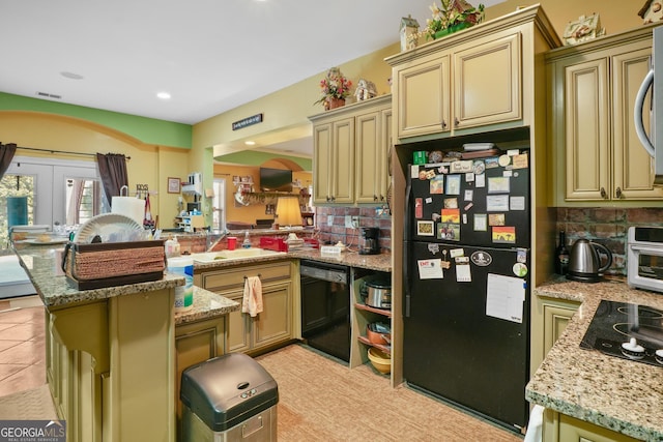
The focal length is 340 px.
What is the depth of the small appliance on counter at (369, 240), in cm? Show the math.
Opposite edges: (369, 227), (369, 254)
Real span ≈ 26.5 cm
Apparent span = 254 - 227 = 27 px
Distance = focal length × real span / apparent span = 340 × 26.5 / 27 = 333.7 cm
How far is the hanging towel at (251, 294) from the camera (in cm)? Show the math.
Opposite edges: (253, 276), (252, 317)
Real span ≈ 37.1 cm
Apparent span = √((253 - 252)² + (317 - 276)²) = 41 px
Distance = focal length × real span / apparent span = 340 × 37.1 / 41 = 307.7 cm
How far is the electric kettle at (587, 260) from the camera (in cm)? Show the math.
Opposite edges: (568, 260), (612, 260)
Real span ≈ 26.7 cm
Apparent span = 612 - 568 = 44 px
Distance = focal length × real span / apparent span = 340 × 26.7 / 44 = 206.3 cm
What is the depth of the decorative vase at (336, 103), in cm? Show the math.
Opposite edges: (323, 106), (345, 99)
Real span ≈ 22.2 cm
Apparent span = √((345 - 323)² + (106 - 99)²) = 23 px
Distance = focal length × real span / apparent span = 340 × 22.2 / 23 = 328.2 cm
